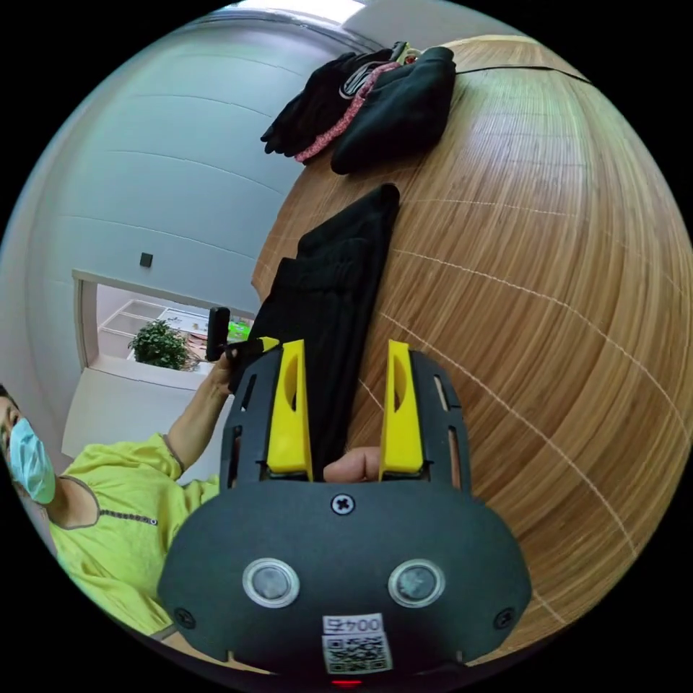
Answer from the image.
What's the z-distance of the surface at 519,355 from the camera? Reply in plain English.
Estimated at 10.1 cm.
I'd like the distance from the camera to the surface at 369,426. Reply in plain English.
Depth: 19.1 cm.
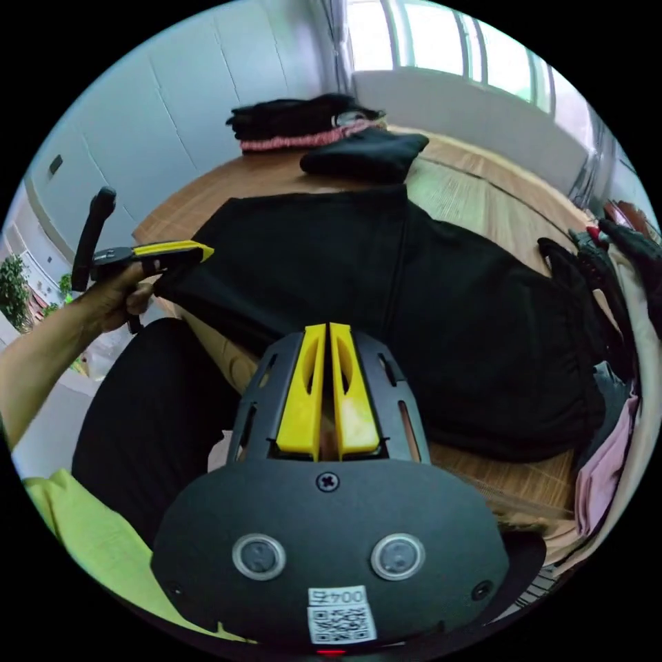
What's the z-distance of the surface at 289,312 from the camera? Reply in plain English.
Estimated at 19.5 cm.
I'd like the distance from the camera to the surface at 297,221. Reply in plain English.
Depth: 25.4 cm.
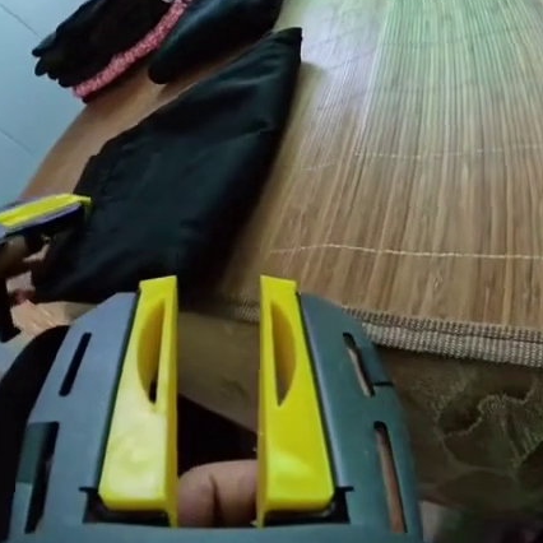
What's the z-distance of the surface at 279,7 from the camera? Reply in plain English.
Estimated at 48.6 cm.
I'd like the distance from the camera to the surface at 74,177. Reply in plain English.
Depth: 66.6 cm.
